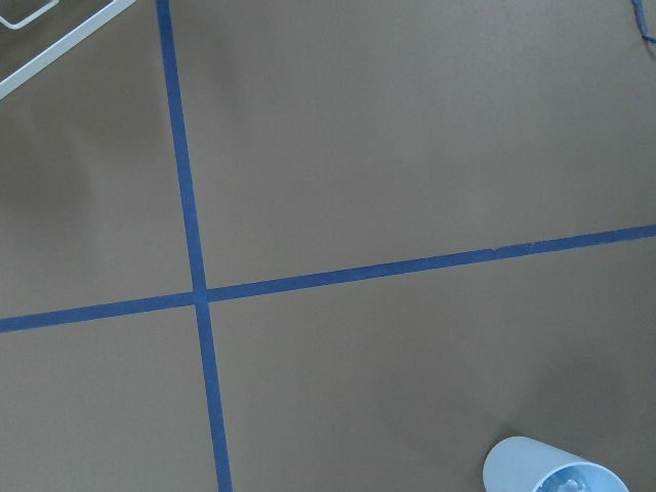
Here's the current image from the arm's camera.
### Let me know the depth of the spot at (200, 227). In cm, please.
41.0cm.

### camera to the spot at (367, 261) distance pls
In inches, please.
16.6in.

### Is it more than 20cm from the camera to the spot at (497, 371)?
Yes.

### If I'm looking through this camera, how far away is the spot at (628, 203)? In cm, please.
45.3cm.

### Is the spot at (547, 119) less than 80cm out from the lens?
Yes.

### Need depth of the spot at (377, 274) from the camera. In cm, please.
42.0cm.

